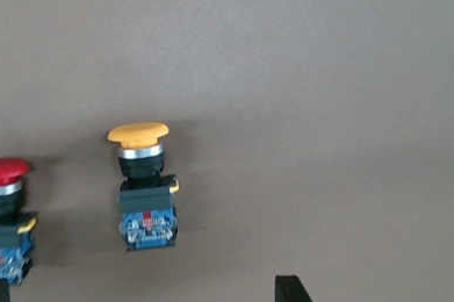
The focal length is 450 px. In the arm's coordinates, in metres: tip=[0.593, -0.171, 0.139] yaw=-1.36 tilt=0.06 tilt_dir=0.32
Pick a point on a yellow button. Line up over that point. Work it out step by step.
Yellow button: pixel (144, 185)
Where the gripper would land: (154, 204)
Error right in the picture ≈ -0.007 m
Error up in the picture ≈ 0.011 m
Picture right, in the arm's axes = (cos(yaw), sin(yaw)) = (cos(-1.36), sin(-1.36)) = (0.209, -0.978)
Picture up, in the arm's axes = (-sin(yaw), cos(yaw)) = (0.978, 0.209)
Move = error right * picture right + error up * picture up = -0.007 * (0.209, -0.978) + 0.011 * (0.978, 0.209) = (0.009, 0.009) m
Target = tip + move = (0.593, -0.171) + (0.009, 0.009) = (0.602, -0.162) m
Length of the move = sqrt(0.009^2 + 0.009^2) = 0.013 m
Lined up before the move (within 0.02 m)? 0.013 < 0.02, so yes
